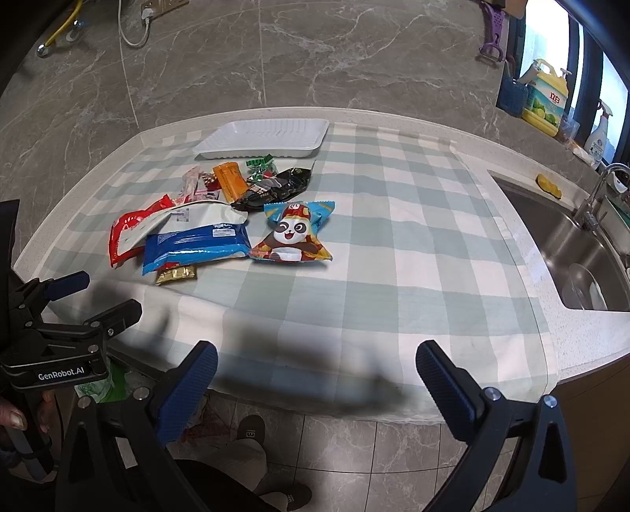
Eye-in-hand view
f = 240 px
**How far away does the checked cloth located at [414, 252] sit from the point where this was shot in centimetres?**
28

**Which sits closer to the camera, the spot at pixel [234, 112] or the spot at pixel [264, 322], in this frame?**
spot at pixel [264, 322]

**Tell me how far into the scene the tiled floor located at [414, 453] sits, measured from the camera. I need it in centimetres.**
72

**How far into the scene is the spot at pixel [341, 285], counting from the camera in centimetres?**
26

